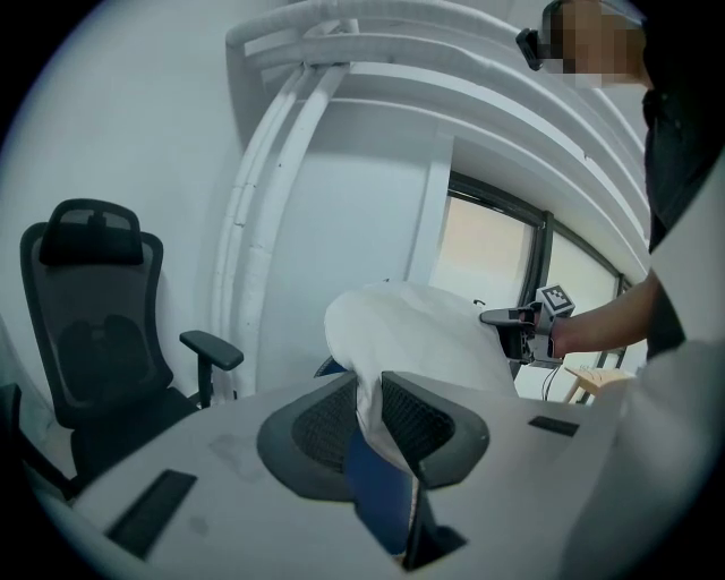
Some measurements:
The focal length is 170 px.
Can you tell how far the spot at pixel (489, 337) is from the camera?
A) 0.274 metres
B) 0.173 metres
C) 0.433 metres

A

What's the distance from my viewpoint to the spot at pixel (511, 199)?
A) 0.431 metres
B) 0.875 metres
C) 0.105 metres
D) 0.212 metres

B

Identify whichever of the spot at pixel (320, 315) and the spot at pixel (443, 238) lies farther from the camera.
A) the spot at pixel (320, 315)
B) the spot at pixel (443, 238)

B

Which sits in front relative to the camera, the spot at pixel (397, 171) or the spot at pixel (274, 355)?
A) the spot at pixel (397, 171)
B) the spot at pixel (274, 355)

A

In three-dimensional space, how far apart are the spot at pixel (511, 199) and the spot at pixel (397, 171)?
A) 0.873 metres
B) 3.072 metres
C) 5.761 metres
D) 1.638 metres

A

Tell me the distance from the camera to the spot at pixel (357, 161).
A) 1.181 metres
B) 0.689 metres

B

